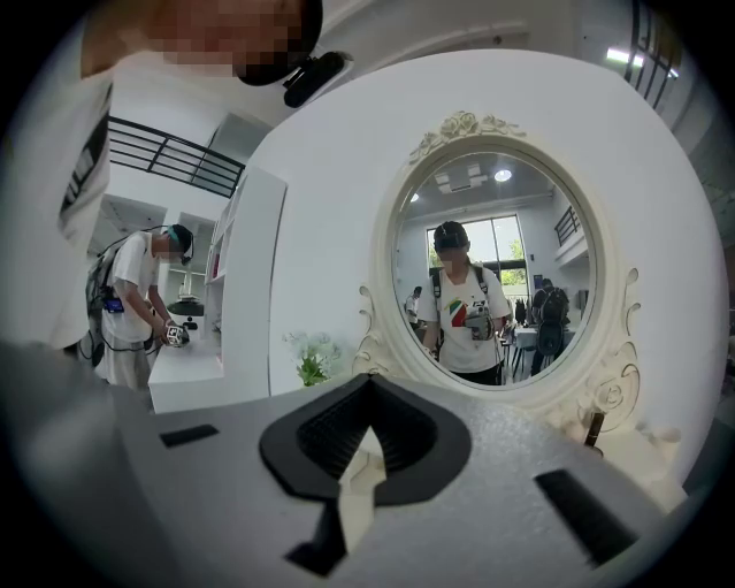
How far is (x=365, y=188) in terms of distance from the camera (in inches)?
20.83

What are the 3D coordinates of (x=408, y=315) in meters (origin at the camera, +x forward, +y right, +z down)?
(0.397, 0.097, 0.051)

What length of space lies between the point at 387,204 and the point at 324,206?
1.125ft

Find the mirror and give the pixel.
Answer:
(496, 266)

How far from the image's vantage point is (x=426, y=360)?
348mm

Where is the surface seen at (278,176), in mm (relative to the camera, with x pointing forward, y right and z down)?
(1075, -674, -885)

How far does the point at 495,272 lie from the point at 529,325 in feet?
0.438

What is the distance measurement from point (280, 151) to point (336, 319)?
1709 mm

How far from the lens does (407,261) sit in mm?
428

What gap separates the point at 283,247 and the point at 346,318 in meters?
0.587

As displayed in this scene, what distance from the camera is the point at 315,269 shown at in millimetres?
637

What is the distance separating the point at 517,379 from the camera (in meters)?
0.266

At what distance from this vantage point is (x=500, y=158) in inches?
11.87

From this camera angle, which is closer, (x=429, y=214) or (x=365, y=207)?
(x=429, y=214)

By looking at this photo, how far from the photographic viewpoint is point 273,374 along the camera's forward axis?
812mm

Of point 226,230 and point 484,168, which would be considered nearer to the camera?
point 484,168

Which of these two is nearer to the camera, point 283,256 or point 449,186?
point 449,186

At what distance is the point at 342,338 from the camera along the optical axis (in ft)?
1.685
